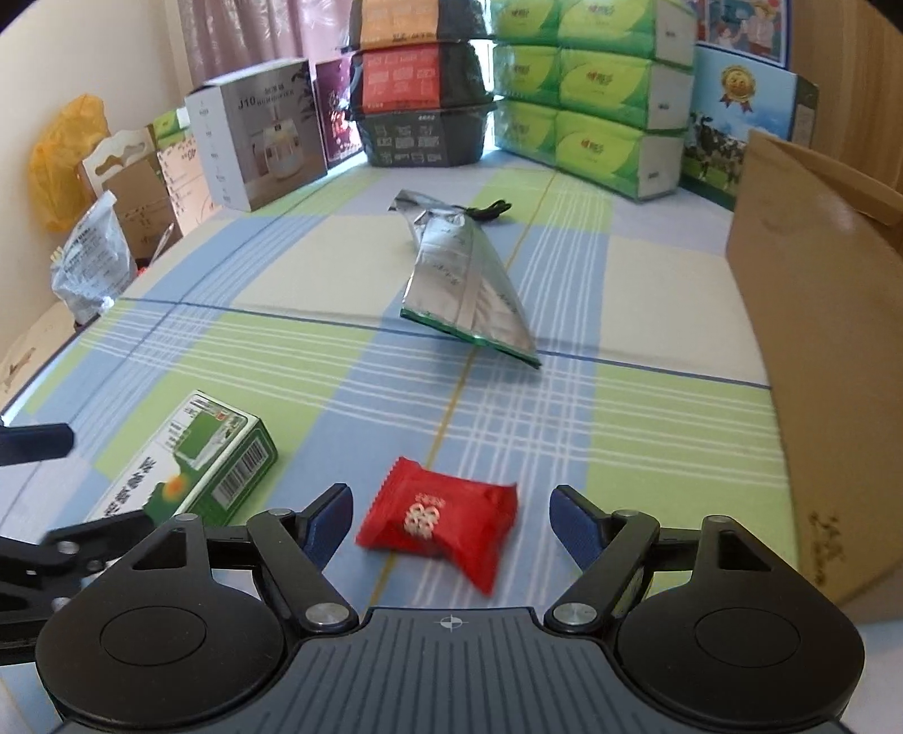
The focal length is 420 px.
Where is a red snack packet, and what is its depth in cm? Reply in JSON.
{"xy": [424, 513], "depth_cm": 15.3}
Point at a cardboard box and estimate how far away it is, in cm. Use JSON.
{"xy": [255, 126], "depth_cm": 40.3}
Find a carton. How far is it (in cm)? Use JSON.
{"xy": [741, 95], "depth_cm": 30.2}
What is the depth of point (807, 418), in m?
0.16
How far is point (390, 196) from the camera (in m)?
0.45
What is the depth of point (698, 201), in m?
0.42
